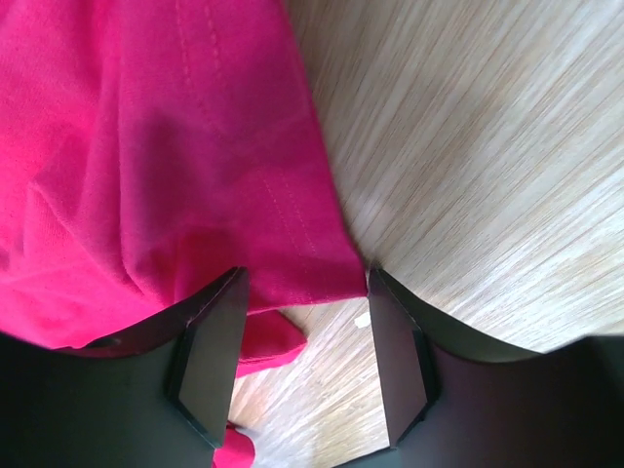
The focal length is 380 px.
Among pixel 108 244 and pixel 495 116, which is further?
pixel 108 244

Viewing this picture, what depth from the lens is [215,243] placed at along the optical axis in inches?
5.36

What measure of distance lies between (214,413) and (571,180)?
11.5 centimetres

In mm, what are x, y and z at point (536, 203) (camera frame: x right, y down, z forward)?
(64, -9, 108)

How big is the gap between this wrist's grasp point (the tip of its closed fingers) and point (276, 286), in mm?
12

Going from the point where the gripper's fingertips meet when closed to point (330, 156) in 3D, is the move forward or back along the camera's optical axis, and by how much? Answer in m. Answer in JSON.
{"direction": "back", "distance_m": 0.035}

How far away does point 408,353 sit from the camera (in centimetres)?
9.3

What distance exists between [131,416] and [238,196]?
0.075m

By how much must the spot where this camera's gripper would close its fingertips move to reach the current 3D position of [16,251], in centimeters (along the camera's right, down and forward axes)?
(-11.9, -1.1, 0.5)

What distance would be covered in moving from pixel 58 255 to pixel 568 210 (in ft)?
0.585

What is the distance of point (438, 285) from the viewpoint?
0.145 meters

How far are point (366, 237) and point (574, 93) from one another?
73 mm

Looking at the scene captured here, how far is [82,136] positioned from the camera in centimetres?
11.5

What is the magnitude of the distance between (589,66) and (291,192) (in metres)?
0.081

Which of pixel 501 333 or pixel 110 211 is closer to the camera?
pixel 110 211

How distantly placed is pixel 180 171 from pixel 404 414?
9.1 cm

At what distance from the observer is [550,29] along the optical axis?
7.8 cm

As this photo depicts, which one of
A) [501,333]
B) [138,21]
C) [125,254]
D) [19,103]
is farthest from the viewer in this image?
[501,333]

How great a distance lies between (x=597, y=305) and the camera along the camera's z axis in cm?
13.1

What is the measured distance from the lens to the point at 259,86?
0.094 metres

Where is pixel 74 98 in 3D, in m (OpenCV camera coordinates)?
(-0.065, -0.037, 0.103)

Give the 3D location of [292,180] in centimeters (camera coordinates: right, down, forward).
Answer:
(-0.6, -1.6, 11.8)

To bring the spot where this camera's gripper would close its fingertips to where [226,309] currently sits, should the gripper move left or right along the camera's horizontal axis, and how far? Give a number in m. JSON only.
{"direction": "left", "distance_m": 0.024}

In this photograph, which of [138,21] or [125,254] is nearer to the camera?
[138,21]

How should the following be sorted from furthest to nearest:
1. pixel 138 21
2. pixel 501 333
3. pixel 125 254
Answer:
pixel 501 333 → pixel 125 254 → pixel 138 21

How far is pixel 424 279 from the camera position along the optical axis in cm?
14.4

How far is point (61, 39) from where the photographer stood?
0.293ft
